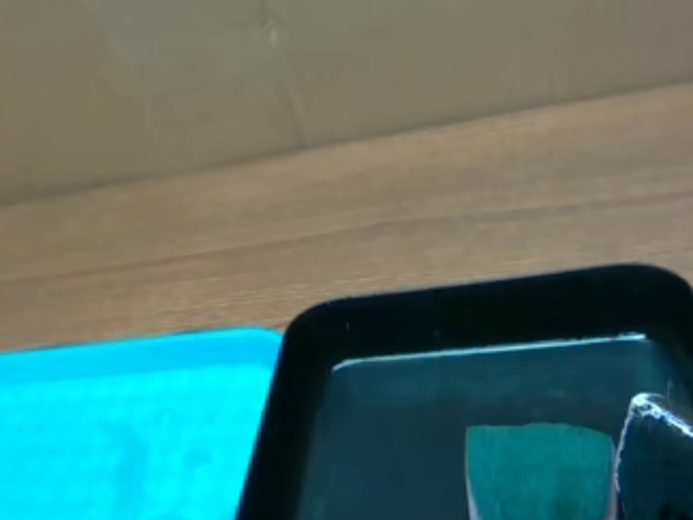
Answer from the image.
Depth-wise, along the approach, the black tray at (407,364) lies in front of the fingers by 215 millimeters.
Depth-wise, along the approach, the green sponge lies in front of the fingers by 114 millimeters.
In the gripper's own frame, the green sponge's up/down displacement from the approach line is 130 millimeters down.
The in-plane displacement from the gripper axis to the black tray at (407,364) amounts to 62 millimeters right and 167 millimeters down.
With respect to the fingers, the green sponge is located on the right.
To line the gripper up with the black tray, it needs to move 62 millimeters right.
